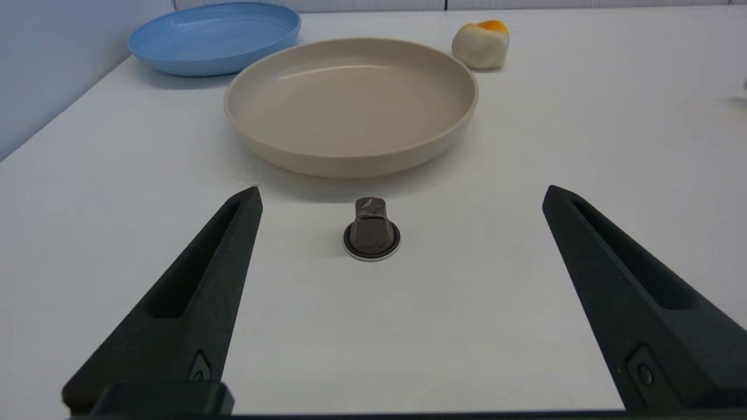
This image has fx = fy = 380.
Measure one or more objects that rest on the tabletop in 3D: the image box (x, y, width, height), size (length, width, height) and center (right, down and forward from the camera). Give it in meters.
1. dark metal knob: [343, 197, 57, 64]; [0.033, 0.020, 0.029]; [-0.001, 0.011, 0.223] m

